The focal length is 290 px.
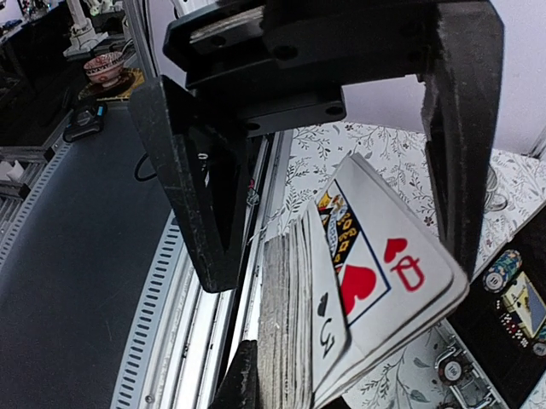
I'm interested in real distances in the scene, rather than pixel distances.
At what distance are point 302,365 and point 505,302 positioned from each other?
44.5 centimetres

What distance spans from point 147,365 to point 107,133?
1.656 ft

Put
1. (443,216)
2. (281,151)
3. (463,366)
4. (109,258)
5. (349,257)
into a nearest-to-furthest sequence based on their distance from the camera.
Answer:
(349,257), (443,216), (463,366), (109,258), (281,151)

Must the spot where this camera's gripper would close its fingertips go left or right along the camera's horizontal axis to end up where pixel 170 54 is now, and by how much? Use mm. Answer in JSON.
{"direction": "left", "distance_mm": 41}

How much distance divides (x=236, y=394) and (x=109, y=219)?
46.7cm

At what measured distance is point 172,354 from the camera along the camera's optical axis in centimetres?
32.0

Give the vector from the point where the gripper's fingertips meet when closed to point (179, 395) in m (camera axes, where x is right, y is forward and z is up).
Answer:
(-0.118, 0.197, -0.185)

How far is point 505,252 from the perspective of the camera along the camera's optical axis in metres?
0.361

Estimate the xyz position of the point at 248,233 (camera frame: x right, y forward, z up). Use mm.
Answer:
(-38, 430, -46)

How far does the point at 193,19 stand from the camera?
8.8cm

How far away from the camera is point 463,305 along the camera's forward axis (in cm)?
33.5

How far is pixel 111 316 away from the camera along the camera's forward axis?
0.345 metres

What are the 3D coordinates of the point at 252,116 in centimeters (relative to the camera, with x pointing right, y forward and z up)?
(-1.0, 12.6, 3.9)

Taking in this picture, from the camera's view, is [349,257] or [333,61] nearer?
[349,257]

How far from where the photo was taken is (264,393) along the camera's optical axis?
0.062 metres

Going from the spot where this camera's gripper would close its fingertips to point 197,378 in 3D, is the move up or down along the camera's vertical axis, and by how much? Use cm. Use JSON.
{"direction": "down", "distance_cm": 16.5}

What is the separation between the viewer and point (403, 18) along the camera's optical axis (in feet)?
0.214

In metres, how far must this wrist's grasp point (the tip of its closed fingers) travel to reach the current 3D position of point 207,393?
0.282

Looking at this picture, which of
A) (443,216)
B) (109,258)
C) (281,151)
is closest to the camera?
(443,216)

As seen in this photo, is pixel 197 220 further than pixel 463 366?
No

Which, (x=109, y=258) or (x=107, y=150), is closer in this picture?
(x=109, y=258)

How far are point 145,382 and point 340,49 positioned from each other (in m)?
0.395

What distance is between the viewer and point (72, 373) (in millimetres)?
289

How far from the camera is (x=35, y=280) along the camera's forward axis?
367mm

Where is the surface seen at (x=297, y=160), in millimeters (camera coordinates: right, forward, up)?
(41, 516, 75)

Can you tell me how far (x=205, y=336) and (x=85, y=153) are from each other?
474 mm

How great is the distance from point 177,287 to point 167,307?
3.2 cm
